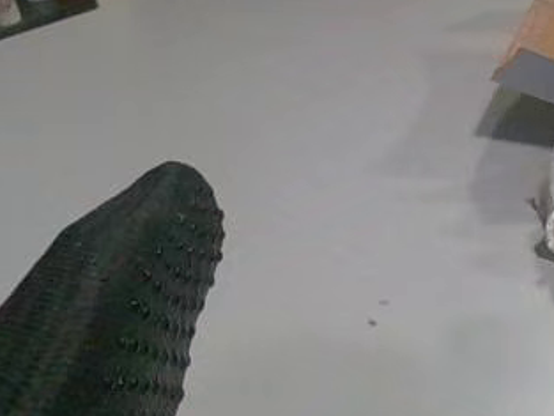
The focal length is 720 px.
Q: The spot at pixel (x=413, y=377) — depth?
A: 25.2 cm or so.
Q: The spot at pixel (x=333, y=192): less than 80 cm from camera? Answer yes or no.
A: yes
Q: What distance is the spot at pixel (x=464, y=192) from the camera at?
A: Roughly 33.7 cm.
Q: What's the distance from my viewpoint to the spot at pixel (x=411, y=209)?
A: Its depth is about 33.3 cm.
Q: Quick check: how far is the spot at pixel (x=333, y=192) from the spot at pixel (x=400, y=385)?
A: Estimated: 12.5 cm.
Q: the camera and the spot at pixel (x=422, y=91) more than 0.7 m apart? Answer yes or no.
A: no
